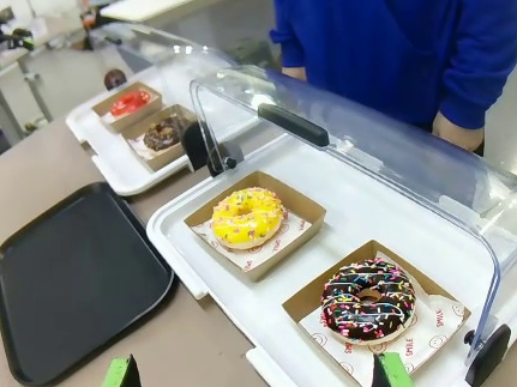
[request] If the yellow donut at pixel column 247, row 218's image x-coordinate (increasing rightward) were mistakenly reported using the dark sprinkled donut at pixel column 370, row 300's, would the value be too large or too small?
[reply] too large
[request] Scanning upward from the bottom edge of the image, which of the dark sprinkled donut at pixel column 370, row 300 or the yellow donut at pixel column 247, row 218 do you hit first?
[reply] the dark sprinkled donut
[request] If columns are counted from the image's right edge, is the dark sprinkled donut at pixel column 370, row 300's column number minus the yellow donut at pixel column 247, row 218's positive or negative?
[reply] negative
